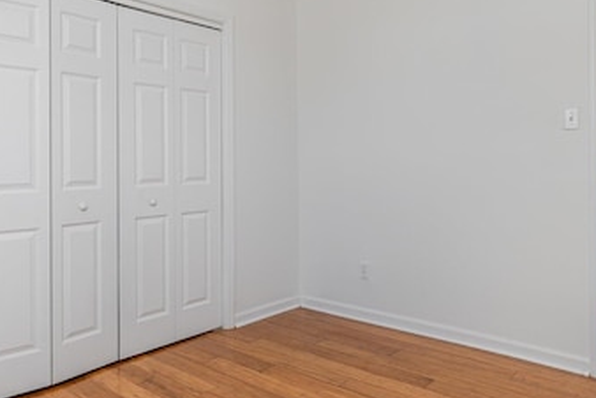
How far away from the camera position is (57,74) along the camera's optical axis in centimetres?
255

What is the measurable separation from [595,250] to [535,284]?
368 millimetres

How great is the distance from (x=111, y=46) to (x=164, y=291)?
1.45 metres

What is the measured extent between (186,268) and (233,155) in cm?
79

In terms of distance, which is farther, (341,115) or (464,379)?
(341,115)

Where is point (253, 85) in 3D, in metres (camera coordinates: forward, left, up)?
(3.56, 0.31, 0.80)

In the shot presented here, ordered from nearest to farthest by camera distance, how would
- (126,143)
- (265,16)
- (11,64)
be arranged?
(11,64)
(126,143)
(265,16)

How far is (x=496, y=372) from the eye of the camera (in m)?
2.75

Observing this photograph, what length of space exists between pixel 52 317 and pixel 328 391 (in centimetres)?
142

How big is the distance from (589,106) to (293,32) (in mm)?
2139

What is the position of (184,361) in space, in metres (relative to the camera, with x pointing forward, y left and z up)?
(2.94, 0.63, -0.90)

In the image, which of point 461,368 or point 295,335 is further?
point 295,335

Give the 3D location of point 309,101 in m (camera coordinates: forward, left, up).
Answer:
(3.84, -0.09, 0.75)

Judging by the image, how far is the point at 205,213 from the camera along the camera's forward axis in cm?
335

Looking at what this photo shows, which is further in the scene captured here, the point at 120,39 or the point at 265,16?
the point at 265,16

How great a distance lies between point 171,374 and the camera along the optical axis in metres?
2.78

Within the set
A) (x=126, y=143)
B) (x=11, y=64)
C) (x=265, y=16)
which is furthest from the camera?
(x=265, y=16)

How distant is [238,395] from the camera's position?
252cm

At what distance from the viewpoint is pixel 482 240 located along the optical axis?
304 centimetres

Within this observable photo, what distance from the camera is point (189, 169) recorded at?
323 cm

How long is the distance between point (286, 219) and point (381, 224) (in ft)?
2.48

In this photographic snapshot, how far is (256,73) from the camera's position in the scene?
358 cm

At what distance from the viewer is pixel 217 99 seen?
11.0 ft
